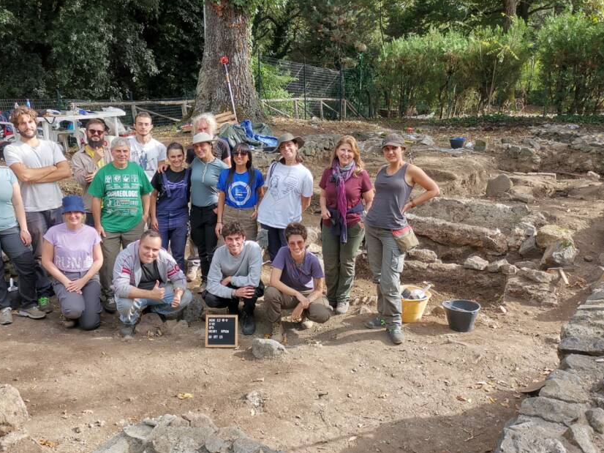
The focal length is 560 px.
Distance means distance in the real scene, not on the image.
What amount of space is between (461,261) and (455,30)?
21822 mm

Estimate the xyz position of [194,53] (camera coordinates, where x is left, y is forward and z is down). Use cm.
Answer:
(404, 2081, -645)

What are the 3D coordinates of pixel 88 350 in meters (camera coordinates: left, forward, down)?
(1.86, 4.74, 1.08)

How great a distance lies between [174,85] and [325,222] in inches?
683

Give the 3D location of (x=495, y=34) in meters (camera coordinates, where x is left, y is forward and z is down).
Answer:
(-6.48, 19.21, -6.46)

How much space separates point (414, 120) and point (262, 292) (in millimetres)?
14805

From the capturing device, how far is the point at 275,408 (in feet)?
12.9

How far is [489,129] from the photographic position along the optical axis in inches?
671

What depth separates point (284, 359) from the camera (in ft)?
15.1

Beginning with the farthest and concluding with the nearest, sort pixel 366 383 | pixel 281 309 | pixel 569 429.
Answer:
pixel 281 309 → pixel 366 383 → pixel 569 429

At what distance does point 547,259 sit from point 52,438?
5.75m

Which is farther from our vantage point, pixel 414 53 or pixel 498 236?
pixel 414 53

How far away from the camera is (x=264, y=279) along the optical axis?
644 cm

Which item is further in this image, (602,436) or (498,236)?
(498,236)

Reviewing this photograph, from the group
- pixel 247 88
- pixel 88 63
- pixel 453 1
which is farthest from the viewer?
pixel 453 1

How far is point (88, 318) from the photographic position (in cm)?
517

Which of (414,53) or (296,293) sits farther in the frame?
(414,53)

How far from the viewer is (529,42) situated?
17541mm

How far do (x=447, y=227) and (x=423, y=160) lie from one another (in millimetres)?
4473

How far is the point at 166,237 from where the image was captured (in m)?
5.72

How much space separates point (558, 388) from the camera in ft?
11.2

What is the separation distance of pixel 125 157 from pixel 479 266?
4134mm

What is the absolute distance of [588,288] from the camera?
6247 millimetres
